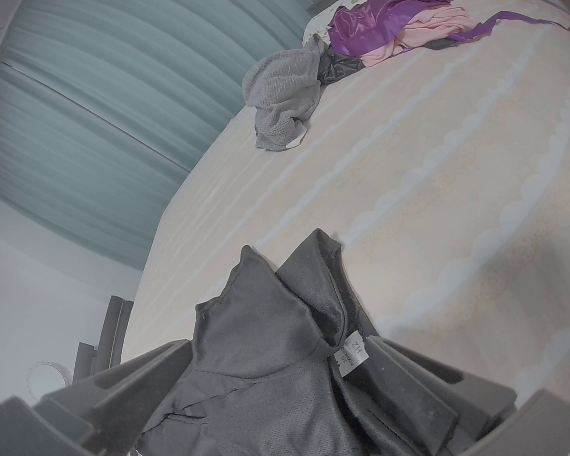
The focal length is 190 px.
Depth to the point at (264, 331), please. Use a full sentence.
From the lens, the point at (264, 331) is about 16.0 cm away.
What's the camera depth reading for the point at (356, 238)? Use a full sentence.
Looking through the camera, the point at (356, 238) is about 15.4 cm away.
Which of the point at (341, 168) and the point at (310, 153) is at the greater distance from the camera? Use a full sentence.
Comparing the point at (310, 153) and the point at (341, 168), the more distant object is the point at (310, 153).
Less than 20 cm from the camera: is that where the point at (436, 264) is? Yes or no?
Yes
